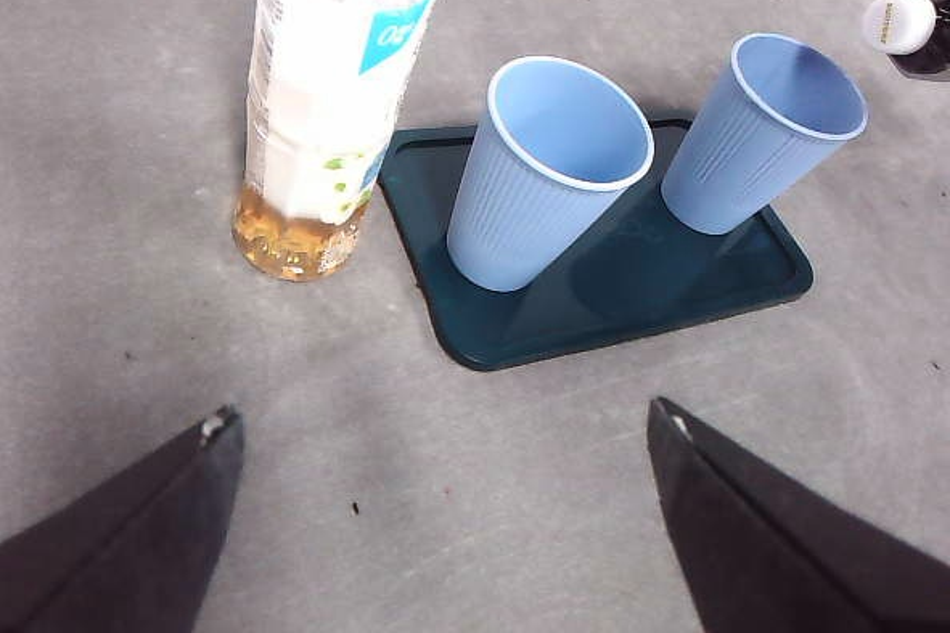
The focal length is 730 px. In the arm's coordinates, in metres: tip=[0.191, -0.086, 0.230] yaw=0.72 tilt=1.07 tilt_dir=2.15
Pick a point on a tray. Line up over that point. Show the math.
Tray: at (629, 298)
Where the gripper would land: below the picture
Gap right in the picture ≈ 0.158 m
Gap up in the picture ≈ 0.195 m
Picture right, in the arm's axes = (cos(yaw), sin(yaw)) = (cos(0.72), sin(0.72)) = (0.752, 0.659)
Picture up, in the arm's axes = (-sin(yaw), cos(yaw)) = (-0.659, 0.752)
Move = gap right × picture right + gap up × picture up = 0.158 × (0.752, 0.659) + 0.195 × (-0.659, 0.752) = (-0.010, 0.251) m
Goal = tip + move = (0.191, -0.086) + (-0.010, 0.251) = (0.181, 0.165) m
Distance to move = √((-0.010)² + 0.251²) = 0.251 m
Lined up before the move (within 0.02 m)? 0.251 ≥ 0.02, so no
